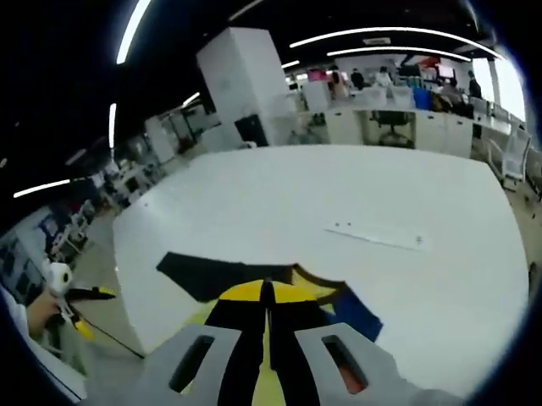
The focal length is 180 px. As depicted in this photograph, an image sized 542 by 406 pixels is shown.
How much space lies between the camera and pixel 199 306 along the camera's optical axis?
365 mm

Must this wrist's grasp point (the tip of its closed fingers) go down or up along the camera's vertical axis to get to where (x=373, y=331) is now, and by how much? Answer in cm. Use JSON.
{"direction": "down", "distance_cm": 16.3}

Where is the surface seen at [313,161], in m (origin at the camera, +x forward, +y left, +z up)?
(0.813, -0.216, 0.196)

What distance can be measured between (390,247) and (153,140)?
6643 mm

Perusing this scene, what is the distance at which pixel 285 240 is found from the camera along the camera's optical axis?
1.548 feet

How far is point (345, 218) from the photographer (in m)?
0.463

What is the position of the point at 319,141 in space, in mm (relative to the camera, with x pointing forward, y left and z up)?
(2478, -768, 918)

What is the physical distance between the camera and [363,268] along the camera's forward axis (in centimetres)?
32.6

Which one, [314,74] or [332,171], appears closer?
[332,171]

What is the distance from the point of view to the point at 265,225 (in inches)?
21.69

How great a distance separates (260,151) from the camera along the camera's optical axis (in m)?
1.197

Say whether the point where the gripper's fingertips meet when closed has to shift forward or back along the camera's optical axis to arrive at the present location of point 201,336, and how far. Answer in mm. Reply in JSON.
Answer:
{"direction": "back", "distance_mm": 78}

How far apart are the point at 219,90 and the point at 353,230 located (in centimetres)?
327.7

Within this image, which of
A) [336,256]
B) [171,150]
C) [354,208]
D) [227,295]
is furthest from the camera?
[171,150]

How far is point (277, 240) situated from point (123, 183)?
19.761ft

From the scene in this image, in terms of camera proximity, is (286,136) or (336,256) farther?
(286,136)

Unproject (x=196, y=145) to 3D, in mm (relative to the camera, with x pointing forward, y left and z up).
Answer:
(6188, 2680, 2216)

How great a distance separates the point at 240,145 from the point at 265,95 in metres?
1.110

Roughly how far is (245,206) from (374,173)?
509mm

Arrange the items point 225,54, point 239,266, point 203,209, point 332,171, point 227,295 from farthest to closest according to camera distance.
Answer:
point 225,54 → point 203,209 → point 332,171 → point 239,266 → point 227,295

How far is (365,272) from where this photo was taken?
316mm

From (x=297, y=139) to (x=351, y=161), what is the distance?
2.051 m

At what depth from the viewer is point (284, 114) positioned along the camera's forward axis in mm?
2499

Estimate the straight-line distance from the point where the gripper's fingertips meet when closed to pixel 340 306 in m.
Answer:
0.235

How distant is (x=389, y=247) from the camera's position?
33.7cm

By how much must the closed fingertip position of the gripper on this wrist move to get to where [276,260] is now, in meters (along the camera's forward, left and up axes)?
(0.298, -0.010, -0.085)

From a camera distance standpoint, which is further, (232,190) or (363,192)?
(232,190)
